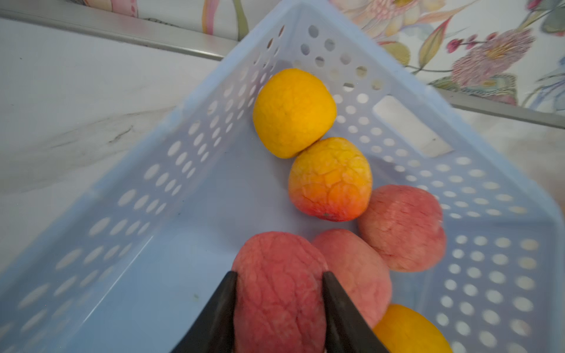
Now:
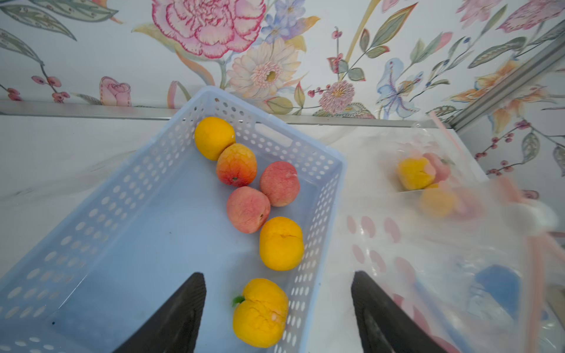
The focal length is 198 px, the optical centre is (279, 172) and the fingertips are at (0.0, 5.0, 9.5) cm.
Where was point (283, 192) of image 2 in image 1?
[420, 262]
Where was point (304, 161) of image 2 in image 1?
[447, 188]
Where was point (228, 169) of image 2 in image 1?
[323, 199]
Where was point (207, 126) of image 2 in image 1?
[288, 93]
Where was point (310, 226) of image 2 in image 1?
[439, 314]
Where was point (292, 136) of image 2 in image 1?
[458, 142]
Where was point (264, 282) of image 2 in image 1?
out of view
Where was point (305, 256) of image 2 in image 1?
out of view
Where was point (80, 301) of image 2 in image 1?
out of view
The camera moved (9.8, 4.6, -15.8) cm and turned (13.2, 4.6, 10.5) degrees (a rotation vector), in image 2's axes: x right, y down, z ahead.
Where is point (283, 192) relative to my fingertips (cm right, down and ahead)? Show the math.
Match in image 1: (420, 262)
Lens distortion: small
Corrected for the turn = (420, 262) rotated by (-13.2, -4.6, -10.5) degrees = (432, 287)
Parallax in x = 432 - 283 = 149 px
Pixels from centre = 432 - 279 = 153 px
Depth = (focal length · move right - pixels from centre · move ahead) / parallax = (198 · 9.8 - 153 · (-15.8)) / 149 = (1940.4 - (-2417.4)) / 149 = 4357.8 / 149 = 29.2 cm
Right of the camera = (x - centre x) · depth / focal length = (283 - 279) · 29.2 / 198 = 0.6 cm
Down from the camera = (y - centre y) · depth / focal length = (192 - 172) · 29.2 / 198 = 2.9 cm
Offset = (right, down, depth) - fingertips = (0.6, 2.9, 29.2) - (0.0, 5.0, 9.5) = (0.6, -2.1, 19.7) cm
Would the fingertips close on that exact spot? no
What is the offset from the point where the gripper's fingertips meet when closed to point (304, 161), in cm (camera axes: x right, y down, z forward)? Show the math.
Match in image 1: (447, 188)
Lens distortion: small
Corrected for the turn = (447, 188) rotated by (-13.2, -4.6, -10.5) degrees = (430, 204)
Parallax in x = 430 - 304 = 126 px
Pixels from centre = 430 - 279 = 151 px
Depth = (focal length · move right - pixels from centre · move ahead) / parallax = (198 · 9.8 - 151 · (-15.8)) / 126 = (1940.4 - (-2385.8)) / 126 = 4326.2 / 126 = 34.3 cm
Right of the camera ≈ 4.3 cm
Down from the camera ≈ -1.7 cm
Offset = (right, down, depth) - fingertips = (4.3, -1.7, 34.3) - (0.0, 5.0, 9.5) = (4.3, -6.7, 24.8) cm
Would the fingertips close on that exact spot? no
